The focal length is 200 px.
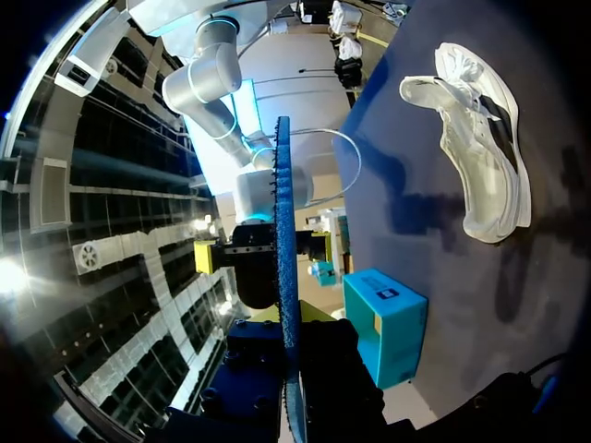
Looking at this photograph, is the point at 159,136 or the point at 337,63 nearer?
the point at 337,63

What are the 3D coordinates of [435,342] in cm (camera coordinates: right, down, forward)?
(35.3, 29.1, 32.4)

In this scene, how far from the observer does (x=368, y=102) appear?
0.503 metres

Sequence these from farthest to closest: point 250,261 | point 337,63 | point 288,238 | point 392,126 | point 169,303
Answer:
point 169,303 → point 337,63 → point 392,126 → point 250,261 → point 288,238

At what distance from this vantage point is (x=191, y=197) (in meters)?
5.462

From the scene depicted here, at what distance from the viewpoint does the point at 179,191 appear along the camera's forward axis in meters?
4.950

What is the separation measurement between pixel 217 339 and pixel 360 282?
252.41 inches

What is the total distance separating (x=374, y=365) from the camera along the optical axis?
51.2 centimetres

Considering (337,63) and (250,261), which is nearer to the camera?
(250,261)

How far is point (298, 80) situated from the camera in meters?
1.921

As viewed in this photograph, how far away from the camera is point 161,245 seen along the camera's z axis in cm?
403.1

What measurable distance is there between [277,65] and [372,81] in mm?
2165

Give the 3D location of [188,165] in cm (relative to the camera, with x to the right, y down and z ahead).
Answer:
(-334.5, -192.6, 537.2)

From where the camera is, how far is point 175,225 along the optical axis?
15.363 feet

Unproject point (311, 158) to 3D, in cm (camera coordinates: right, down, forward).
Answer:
(20.3, -77.8, 214.2)

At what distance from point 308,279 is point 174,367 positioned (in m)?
4.197

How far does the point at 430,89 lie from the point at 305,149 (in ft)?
6.936

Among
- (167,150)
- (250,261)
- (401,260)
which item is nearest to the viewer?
(250,261)

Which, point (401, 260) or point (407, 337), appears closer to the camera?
point (407, 337)

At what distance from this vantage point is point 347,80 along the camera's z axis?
1.772m

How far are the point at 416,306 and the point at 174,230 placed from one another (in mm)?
5492

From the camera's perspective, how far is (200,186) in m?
5.877

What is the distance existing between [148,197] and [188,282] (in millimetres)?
2554
